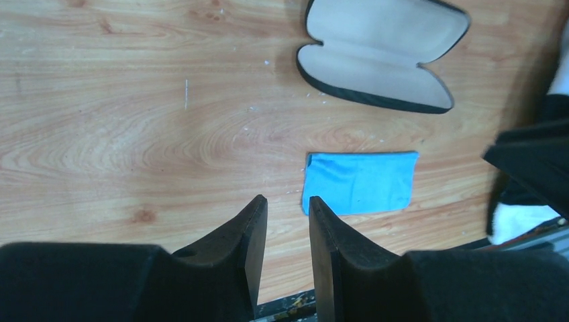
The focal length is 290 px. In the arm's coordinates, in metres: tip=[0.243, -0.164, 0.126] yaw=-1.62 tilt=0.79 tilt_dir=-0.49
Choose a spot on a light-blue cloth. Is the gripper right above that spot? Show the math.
Light-blue cloth: pixel (362, 182)
Going straight down, the gripper lands at: (237, 162)
Offset right in the picture: about 0.134 m
Offset up in the picture: about -0.028 m
Picture right, in the arm's axes = (cos(yaw), sin(yaw)) = (cos(-1.62), sin(-1.62)) = (-0.049, -0.999)
Picture up, in the arm's axes = (-sin(yaw), cos(yaw)) = (0.999, -0.049)
Move = offset right * picture right + offset up * picture up = 0.134 * (-0.049, -0.999) + (-0.028) * (0.999, -0.049) = (-0.035, -0.132) m
Goal = tip + move = (0.243, -0.164) + (-0.035, -0.132) = (0.208, -0.296) m
Length of the move = sqrt((-0.035)^2 + (-0.132)^2) = 0.137 m
Lined up (within 0.02 m)? 0.137 >= 0.02, so no
